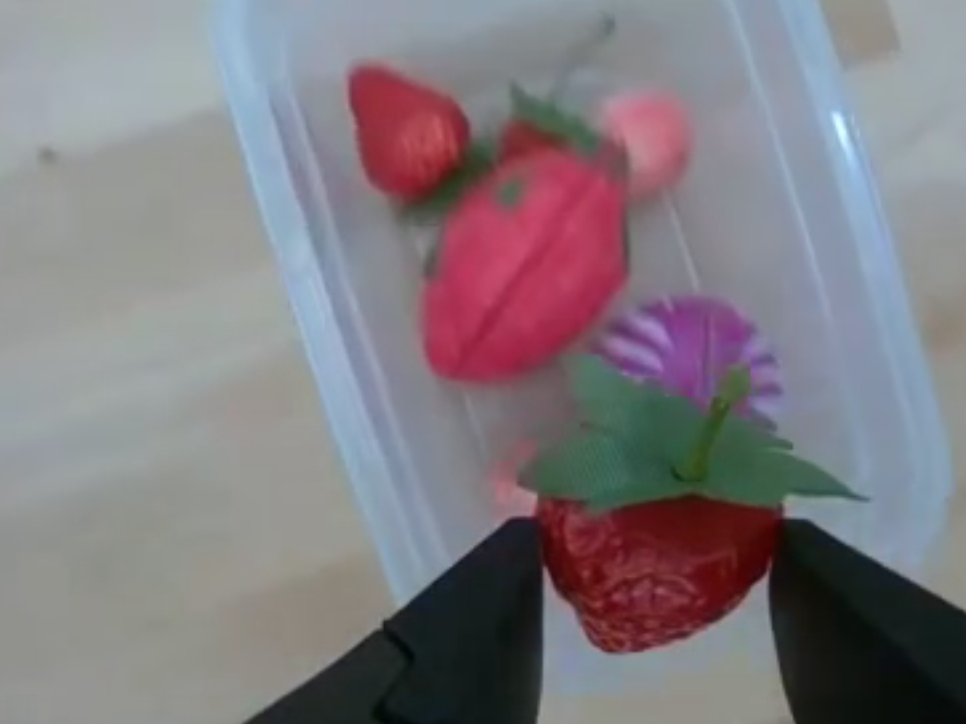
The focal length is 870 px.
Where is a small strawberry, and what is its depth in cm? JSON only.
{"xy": [405, 129], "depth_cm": 22.8}
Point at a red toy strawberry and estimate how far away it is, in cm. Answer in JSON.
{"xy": [653, 562], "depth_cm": 10.0}
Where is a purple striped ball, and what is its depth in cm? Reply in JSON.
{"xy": [687, 347], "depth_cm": 22.4}
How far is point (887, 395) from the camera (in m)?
0.200
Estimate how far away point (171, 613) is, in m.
0.256
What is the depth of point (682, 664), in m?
0.269
